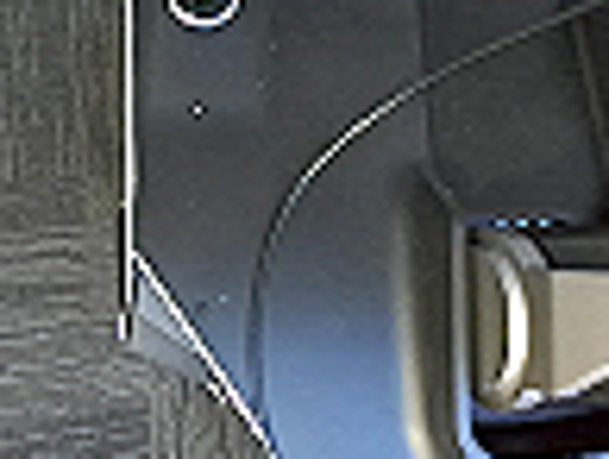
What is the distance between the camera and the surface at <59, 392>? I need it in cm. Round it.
67 cm
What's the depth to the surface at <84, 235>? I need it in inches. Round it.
27 in
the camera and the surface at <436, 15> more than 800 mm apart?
no
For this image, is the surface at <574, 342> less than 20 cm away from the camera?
no
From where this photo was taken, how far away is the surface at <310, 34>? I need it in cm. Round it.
44 cm
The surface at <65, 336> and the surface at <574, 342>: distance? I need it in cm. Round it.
58 cm
